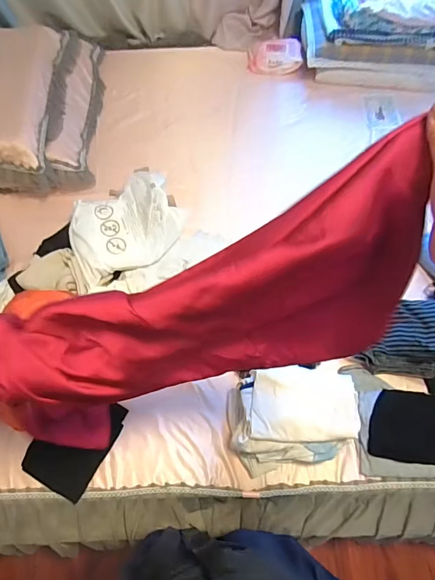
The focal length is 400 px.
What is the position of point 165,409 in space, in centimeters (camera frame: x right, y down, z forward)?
(-14.5, 33.3, 102.8)

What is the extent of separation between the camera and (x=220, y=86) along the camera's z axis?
1.727 metres

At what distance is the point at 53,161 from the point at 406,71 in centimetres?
133.1

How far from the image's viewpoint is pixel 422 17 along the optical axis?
1621mm

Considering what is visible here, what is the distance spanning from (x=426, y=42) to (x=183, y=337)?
1.669 meters

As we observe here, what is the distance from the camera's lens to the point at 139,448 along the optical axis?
978mm

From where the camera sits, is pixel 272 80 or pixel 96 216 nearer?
pixel 96 216

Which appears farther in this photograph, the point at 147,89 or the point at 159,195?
the point at 147,89

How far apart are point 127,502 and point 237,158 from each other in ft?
3.918

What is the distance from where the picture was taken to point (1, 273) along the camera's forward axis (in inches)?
45.81

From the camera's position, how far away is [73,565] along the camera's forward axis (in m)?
1.201

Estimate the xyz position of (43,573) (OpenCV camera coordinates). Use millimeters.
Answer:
(-603, 984, 1171)

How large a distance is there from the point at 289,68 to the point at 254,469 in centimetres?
151.2

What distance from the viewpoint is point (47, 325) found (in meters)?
0.493

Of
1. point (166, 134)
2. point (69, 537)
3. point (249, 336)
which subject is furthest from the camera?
point (166, 134)

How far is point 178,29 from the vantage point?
1.827 meters

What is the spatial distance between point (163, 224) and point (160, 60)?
3.360 feet

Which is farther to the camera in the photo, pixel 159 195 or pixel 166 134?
pixel 166 134

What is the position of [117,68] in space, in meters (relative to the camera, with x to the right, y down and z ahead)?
(-0.442, -0.897, 1.809)

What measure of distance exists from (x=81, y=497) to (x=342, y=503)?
66.9 centimetres

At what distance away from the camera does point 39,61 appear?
1.459 meters

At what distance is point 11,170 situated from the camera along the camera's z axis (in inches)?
49.75

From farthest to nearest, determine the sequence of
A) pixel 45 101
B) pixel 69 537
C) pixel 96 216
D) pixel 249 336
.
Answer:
pixel 45 101 → pixel 96 216 → pixel 69 537 → pixel 249 336
